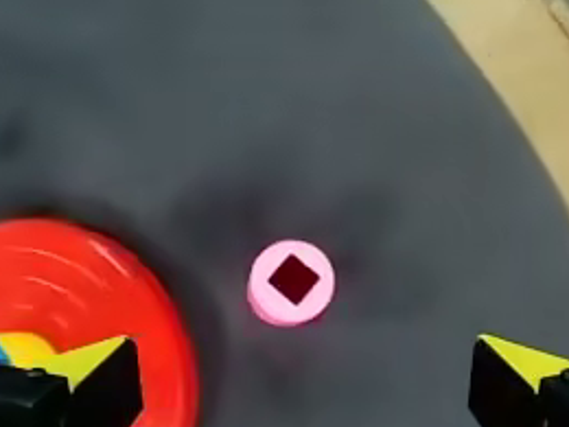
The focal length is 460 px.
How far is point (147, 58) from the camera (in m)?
0.276
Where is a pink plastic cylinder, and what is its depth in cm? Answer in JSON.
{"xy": [292, 274], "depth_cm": 19.3}
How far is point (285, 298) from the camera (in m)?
0.191
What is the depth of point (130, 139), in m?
0.258
